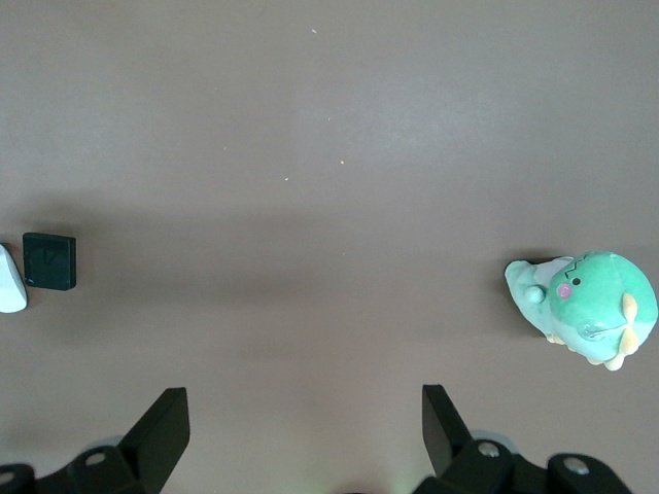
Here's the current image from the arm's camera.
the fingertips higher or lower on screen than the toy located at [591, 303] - lower
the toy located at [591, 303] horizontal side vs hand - right
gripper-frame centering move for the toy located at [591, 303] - right: 292 mm, down: 29 mm
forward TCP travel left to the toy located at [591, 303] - 257 mm
